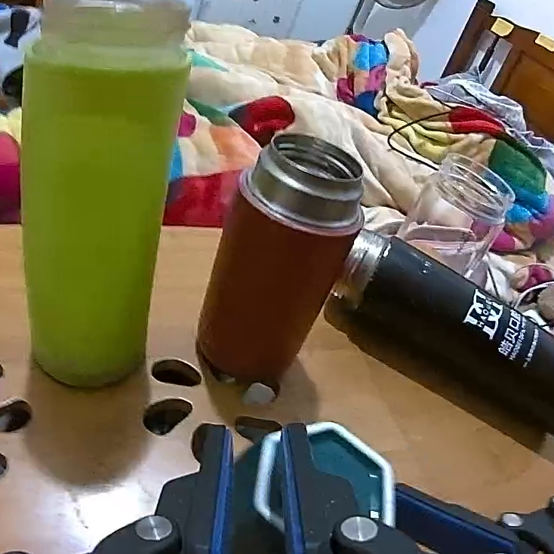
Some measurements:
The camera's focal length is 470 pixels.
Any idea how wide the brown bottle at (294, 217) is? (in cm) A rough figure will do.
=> 5cm
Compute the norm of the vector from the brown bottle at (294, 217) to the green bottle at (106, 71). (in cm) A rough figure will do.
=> 9cm
